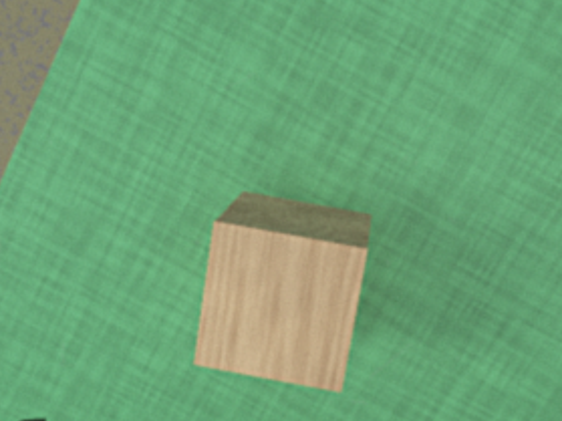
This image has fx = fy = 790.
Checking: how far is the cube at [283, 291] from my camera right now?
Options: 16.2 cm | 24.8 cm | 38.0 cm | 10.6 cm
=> 24.8 cm
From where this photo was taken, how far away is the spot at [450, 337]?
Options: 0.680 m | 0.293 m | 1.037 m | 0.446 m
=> 0.293 m
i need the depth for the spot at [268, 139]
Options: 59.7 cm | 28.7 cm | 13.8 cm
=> 28.7 cm
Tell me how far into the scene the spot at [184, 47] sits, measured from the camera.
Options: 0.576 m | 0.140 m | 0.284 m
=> 0.284 m
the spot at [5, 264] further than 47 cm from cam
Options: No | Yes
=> No
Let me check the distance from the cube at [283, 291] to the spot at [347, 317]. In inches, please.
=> 0.9 in
